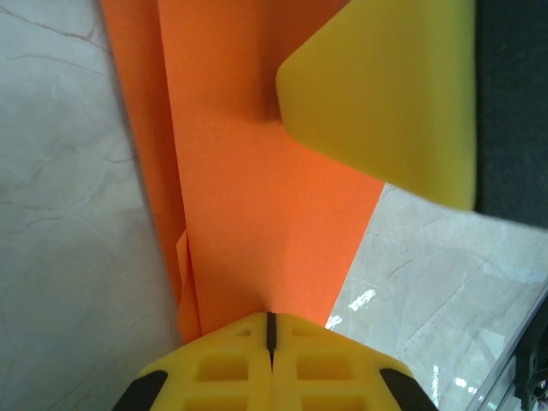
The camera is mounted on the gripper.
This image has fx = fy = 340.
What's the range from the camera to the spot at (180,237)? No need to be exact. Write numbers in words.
Seven centimetres.
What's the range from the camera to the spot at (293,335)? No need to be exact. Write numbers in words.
Eight centimetres.
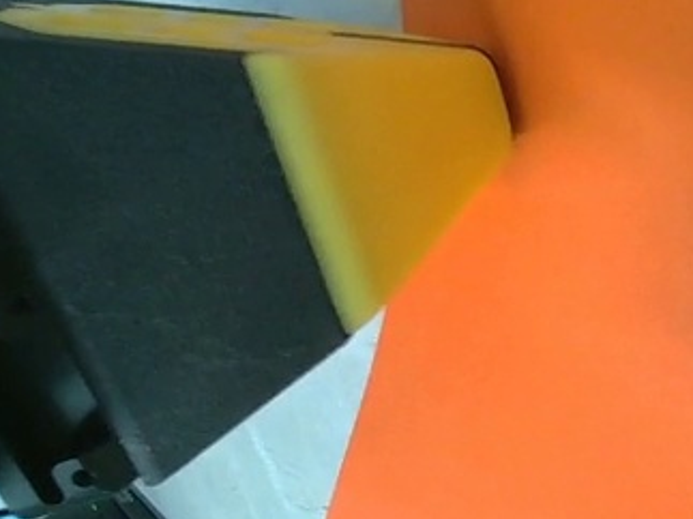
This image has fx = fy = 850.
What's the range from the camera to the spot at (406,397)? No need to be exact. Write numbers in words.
Eighteen centimetres.
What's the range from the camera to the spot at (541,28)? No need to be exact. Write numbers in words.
Eleven centimetres.
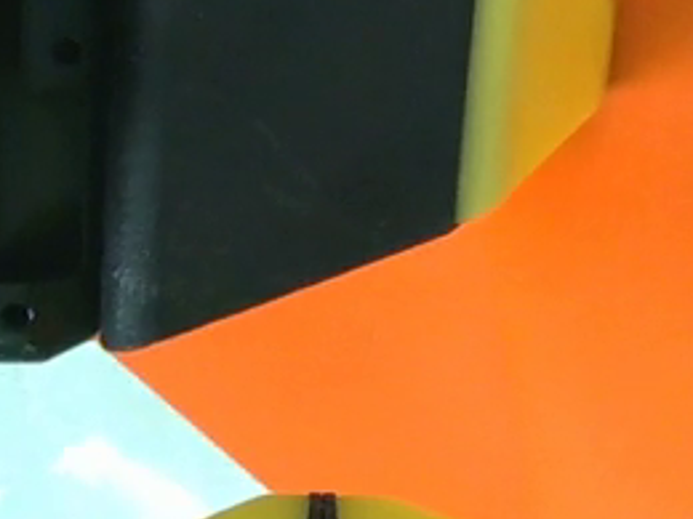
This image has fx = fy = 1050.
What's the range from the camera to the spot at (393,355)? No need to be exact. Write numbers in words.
Seventeen centimetres.
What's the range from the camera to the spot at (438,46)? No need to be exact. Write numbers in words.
Ten centimetres.
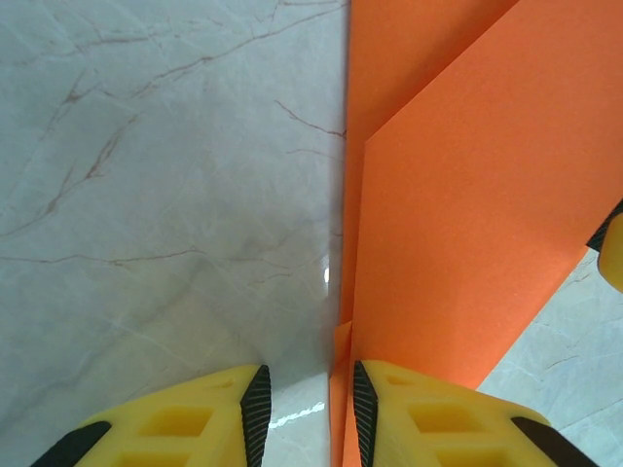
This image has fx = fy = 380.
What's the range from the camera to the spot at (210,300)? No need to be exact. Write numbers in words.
Eight centimetres.
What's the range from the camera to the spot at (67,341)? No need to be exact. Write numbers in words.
Seven centimetres.
